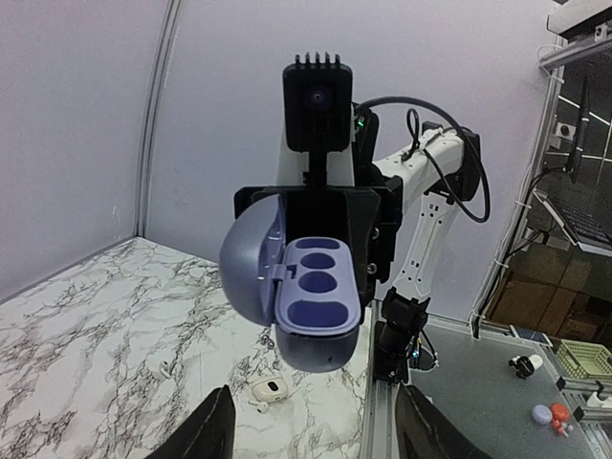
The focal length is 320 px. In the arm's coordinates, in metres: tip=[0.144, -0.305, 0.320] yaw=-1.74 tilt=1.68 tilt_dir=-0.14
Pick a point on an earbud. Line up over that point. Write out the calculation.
Earbud: pixel (262, 406)
Where the gripper would land: (314, 403)
Offset right in the picture ~ -0.009 m
Offset up in the picture ~ 0.251 m
Picture right, in the arm's axes = (cos(yaw), sin(yaw)) = (cos(-1.74), sin(-1.74)) = (-0.168, -0.986)
Picture up, in the arm's axes = (-sin(yaw), cos(yaw)) = (0.986, -0.168)
Move = offset right * picture right + offset up * picture up = -0.009 * (-0.168, -0.986) + 0.251 * (0.986, -0.168) = (0.249, -0.033) m
New position = tip + move = (0.144, -0.305) + (0.249, -0.033) = (0.393, -0.338) m
Length of the move = sqrt(0.249**2 + (-0.033)**2) = 0.251 m
Lined up to begin with (within 0.02 m)? 0.251 >= 0.02, so no
